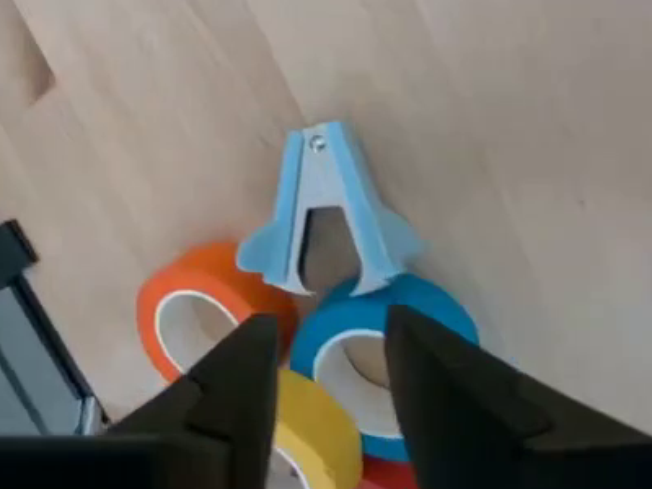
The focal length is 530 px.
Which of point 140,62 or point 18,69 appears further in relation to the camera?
point 18,69

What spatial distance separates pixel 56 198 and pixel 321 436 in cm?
16.4

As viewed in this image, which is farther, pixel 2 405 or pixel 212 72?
pixel 2 405

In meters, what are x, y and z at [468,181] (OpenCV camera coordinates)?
(0.043, -0.019, 0.165)

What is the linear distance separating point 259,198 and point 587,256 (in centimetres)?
10.8

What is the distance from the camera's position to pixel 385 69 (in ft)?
0.530

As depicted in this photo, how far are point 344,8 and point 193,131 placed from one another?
7.2 cm

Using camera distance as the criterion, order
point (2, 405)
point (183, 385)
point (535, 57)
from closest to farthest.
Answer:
point (183, 385), point (535, 57), point (2, 405)

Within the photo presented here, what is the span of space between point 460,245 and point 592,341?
0.048m

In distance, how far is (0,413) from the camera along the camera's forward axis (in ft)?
6.229

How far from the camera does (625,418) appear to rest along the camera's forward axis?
0.174 m

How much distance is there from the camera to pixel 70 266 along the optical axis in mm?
250

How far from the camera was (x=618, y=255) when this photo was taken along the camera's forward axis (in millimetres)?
157

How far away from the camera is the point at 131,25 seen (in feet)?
0.618

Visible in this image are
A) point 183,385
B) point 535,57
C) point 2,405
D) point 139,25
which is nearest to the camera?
point 183,385

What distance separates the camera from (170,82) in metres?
0.191

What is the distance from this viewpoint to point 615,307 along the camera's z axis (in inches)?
6.41

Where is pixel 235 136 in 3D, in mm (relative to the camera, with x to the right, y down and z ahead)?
(-33, -39, 189)

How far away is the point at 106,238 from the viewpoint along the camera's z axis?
0.767ft

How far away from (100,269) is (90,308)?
27 millimetres

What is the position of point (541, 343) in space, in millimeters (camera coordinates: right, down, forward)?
(68, 31, 175)

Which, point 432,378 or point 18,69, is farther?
point 18,69
